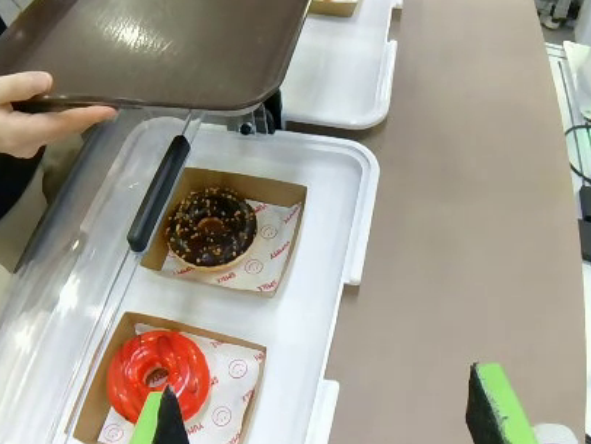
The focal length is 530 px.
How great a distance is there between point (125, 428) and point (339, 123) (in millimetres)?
407

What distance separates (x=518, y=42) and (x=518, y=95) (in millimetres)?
131

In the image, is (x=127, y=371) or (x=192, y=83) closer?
(x=192, y=83)

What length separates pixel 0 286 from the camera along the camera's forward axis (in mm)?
1516

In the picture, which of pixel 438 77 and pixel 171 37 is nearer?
pixel 171 37

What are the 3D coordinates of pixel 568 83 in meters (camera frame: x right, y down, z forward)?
(0.532, -0.270, 0.911)

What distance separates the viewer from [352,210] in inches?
22.02

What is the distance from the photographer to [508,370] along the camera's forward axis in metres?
0.46

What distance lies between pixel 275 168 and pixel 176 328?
22.0 cm

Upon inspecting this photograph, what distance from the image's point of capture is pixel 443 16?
782mm

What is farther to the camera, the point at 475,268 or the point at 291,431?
the point at 475,268

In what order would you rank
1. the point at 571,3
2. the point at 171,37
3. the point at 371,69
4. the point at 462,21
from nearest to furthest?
the point at 171,37 < the point at 371,69 < the point at 462,21 < the point at 571,3

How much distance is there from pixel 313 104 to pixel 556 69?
1.939 feet

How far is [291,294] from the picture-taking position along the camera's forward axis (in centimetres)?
50.9

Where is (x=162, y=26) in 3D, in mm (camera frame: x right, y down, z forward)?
(-117, -173, 436)

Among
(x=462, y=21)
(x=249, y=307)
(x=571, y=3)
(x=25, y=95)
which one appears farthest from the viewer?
(x=571, y=3)

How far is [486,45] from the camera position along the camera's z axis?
0.74m

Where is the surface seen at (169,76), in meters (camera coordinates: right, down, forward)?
(-0.097, -0.113, 0.390)

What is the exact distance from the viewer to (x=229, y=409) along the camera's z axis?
1.455ft

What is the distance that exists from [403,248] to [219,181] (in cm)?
20.9

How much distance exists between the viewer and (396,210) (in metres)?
0.57

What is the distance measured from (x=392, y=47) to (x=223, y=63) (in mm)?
372

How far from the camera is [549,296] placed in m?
0.51
